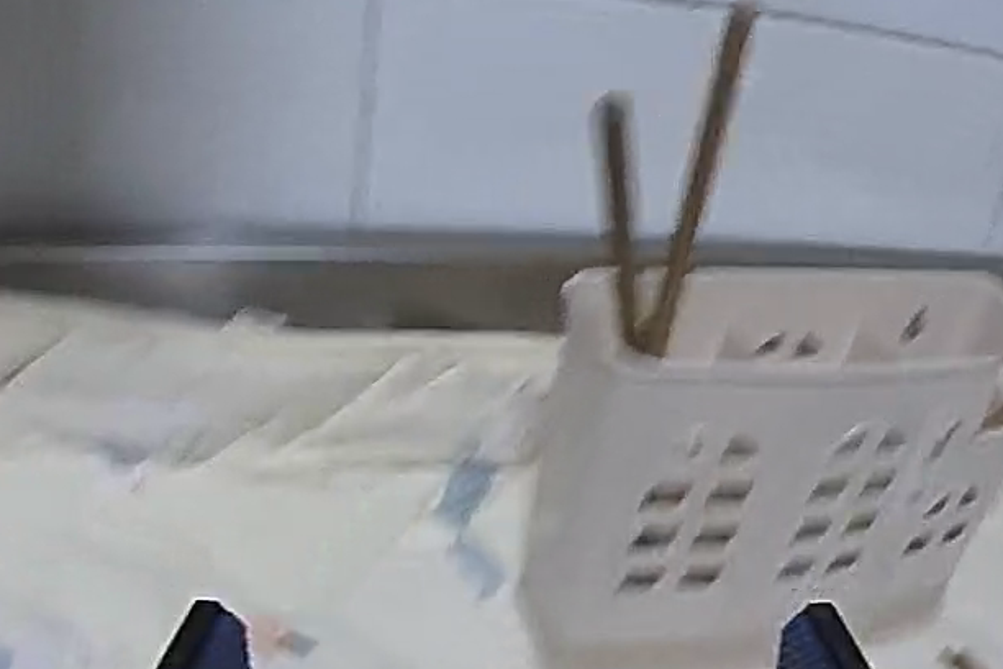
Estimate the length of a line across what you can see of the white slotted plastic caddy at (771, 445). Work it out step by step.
True size ≈ 14.7 cm
Edge pixels: (771, 269), (771, 651)
Size in the image = 651 − 269 = 382 px
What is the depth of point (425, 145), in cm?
41.4
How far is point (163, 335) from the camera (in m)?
0.38
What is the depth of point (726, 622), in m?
0.36
